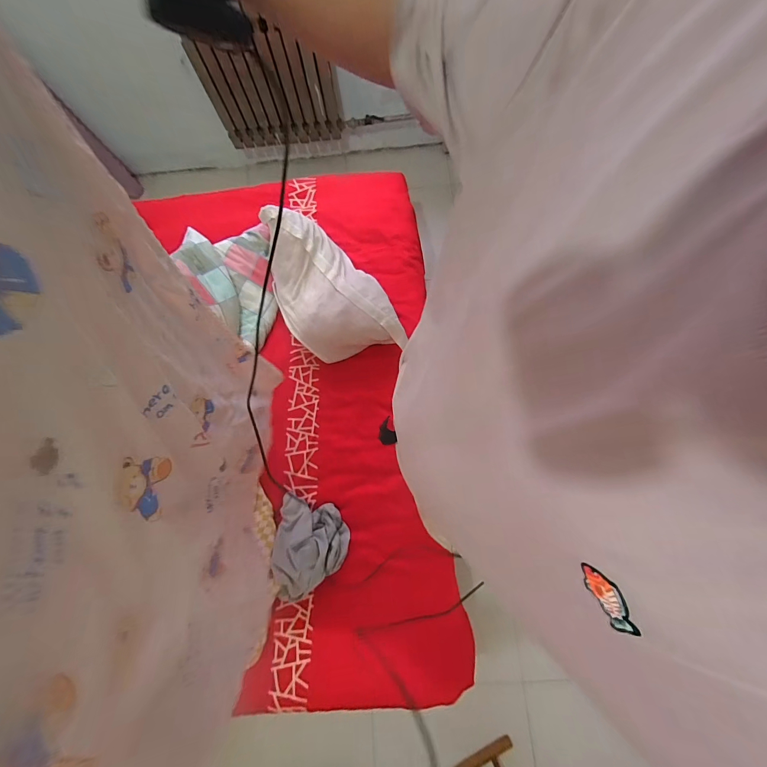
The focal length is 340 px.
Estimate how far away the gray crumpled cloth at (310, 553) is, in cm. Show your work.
Opposite edges: (290, 492), (290, 602)
Physical span ~ 32.5 cm
Span in the image = 602 - 492 = 110 px
Depth = focal length * physical span / span in the image = 340 * 32.5 / 110 = 100.5 cm
